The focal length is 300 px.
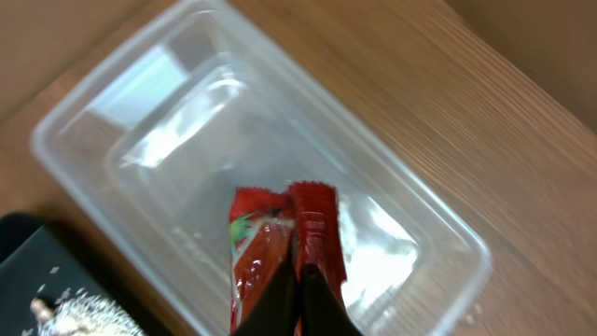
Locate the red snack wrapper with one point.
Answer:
(290,244)

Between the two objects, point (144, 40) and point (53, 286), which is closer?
point (144, 40)

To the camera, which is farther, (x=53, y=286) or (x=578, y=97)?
(x=578, y=97)

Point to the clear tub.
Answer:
[141,104]

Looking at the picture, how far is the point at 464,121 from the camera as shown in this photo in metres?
0.346

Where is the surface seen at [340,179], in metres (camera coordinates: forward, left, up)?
(0.330, -0.044, -0.012)

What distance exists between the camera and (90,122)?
0.299 meters

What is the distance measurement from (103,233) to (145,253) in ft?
0.169

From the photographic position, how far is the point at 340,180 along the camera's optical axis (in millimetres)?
330

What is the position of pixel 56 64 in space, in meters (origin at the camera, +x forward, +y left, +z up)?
(0.348, 0.282, 0.121)

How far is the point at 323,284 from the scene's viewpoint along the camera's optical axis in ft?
0.251

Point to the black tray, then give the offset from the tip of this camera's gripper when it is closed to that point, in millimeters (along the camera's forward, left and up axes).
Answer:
(37, 274), offset (207, 263, -73)

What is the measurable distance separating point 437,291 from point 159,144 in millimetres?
335

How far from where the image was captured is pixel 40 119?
0.336m

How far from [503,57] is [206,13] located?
0.338 m

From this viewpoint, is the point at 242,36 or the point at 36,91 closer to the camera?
the point at 242,36

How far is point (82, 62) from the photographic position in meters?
0.349

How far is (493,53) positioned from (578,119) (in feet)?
0.398

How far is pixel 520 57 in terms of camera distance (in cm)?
34.5

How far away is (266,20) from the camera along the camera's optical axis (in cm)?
36.0
